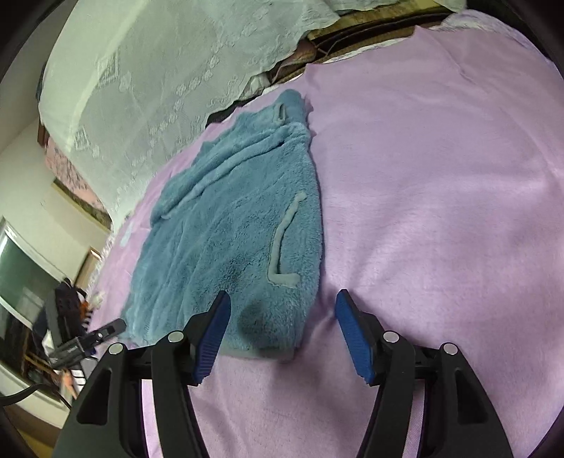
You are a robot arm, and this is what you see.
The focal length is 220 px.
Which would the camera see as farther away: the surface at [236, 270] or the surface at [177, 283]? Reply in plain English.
That's the surface at [177, 283].
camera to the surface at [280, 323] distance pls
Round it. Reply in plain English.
That's 11 cm.
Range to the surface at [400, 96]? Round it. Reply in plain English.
Looks like 18 cm.
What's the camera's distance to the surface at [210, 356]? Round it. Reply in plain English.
Maybe 8 cm.
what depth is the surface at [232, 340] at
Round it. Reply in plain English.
I'd estimate 13 cm.
